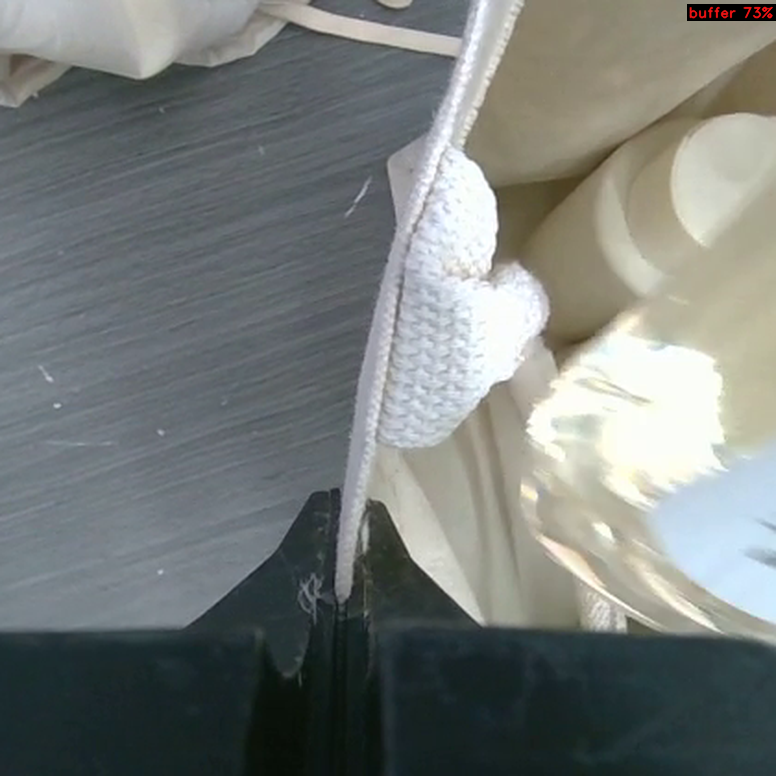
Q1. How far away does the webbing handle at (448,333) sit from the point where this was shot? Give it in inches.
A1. 4.2

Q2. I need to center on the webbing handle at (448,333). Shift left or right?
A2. right

